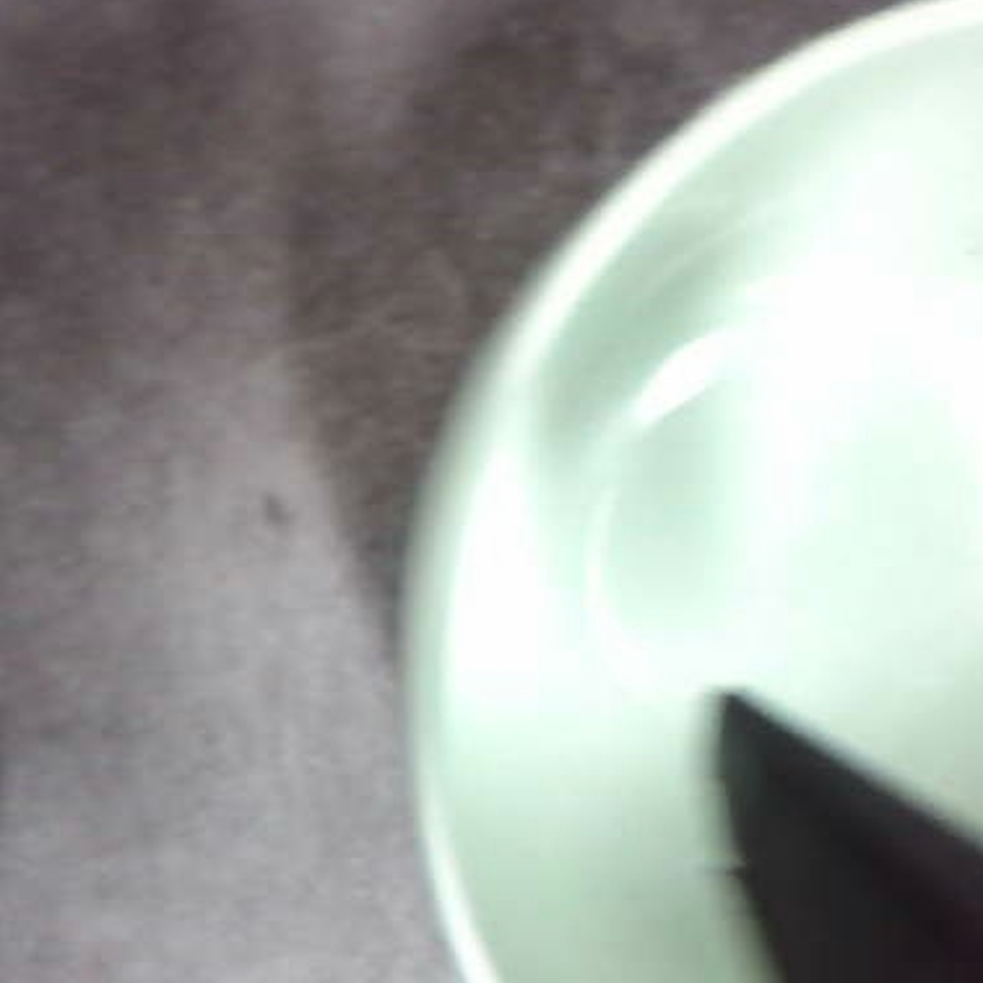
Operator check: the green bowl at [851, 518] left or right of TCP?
right
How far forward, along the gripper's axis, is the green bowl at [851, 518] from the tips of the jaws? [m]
about 0.053 m
